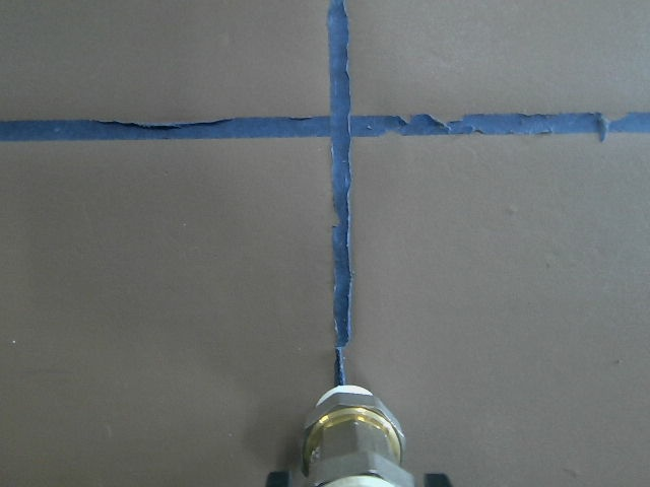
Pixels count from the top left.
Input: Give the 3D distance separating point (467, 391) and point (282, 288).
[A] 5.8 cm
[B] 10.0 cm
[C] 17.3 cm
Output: B
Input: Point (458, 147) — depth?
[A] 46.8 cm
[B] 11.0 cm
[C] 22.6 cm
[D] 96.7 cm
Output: C
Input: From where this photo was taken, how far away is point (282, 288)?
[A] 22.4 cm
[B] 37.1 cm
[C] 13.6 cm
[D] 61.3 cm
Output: A
